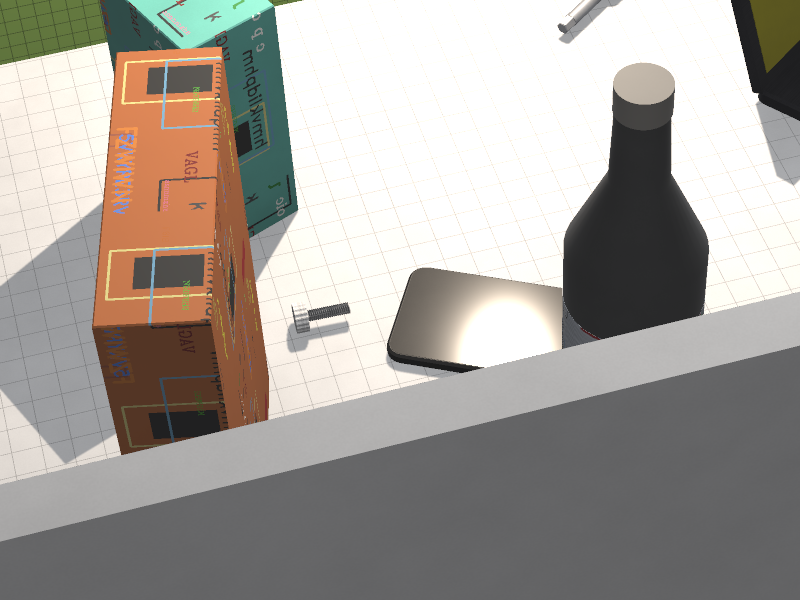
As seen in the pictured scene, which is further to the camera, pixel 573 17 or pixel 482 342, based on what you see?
pixel 573 17

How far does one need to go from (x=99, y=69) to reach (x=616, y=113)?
0.57 meters

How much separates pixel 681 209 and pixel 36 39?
859 millimetres

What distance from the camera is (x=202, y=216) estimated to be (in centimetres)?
105.1

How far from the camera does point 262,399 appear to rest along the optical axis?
1.28m

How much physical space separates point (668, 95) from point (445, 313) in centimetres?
33.7

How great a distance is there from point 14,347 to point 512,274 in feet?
1.04

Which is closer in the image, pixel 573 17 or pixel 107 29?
pixel 107 29

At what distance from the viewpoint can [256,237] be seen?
1.42m

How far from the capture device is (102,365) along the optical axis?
102.8cm

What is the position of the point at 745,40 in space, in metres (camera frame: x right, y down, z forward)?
(0.229, -0.172, 1.446)

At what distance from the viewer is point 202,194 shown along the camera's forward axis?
3.482 feet

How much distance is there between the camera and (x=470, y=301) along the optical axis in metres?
1.36

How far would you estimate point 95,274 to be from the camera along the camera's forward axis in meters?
1.40

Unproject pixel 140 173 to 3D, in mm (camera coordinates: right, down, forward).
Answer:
(-128, -62, 1073)

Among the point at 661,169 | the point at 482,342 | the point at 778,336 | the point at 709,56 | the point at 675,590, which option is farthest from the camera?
the point at 709,56

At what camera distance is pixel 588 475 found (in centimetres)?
66.7
